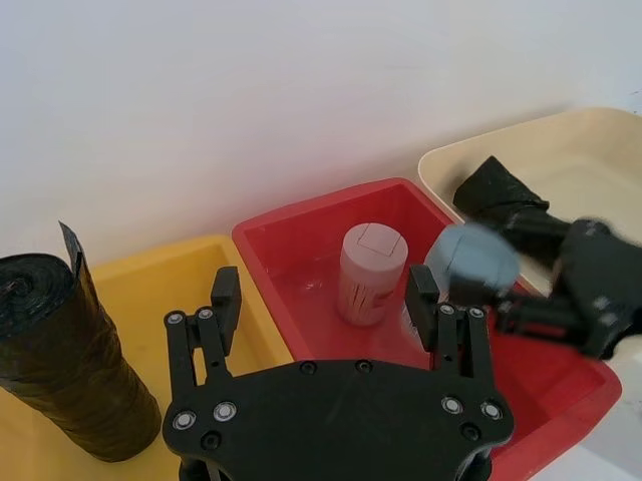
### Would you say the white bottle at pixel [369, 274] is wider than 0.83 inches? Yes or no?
yes

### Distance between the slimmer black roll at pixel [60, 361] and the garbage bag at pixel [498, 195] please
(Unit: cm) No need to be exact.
It comes to 43 centimetres.

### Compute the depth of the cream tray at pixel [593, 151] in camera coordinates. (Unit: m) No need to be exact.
The depth is 0.58 metres.

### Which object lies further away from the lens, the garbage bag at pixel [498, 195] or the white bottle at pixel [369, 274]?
That's the garbage bag.

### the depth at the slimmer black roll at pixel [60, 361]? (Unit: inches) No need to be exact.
Approximately 6 inches.

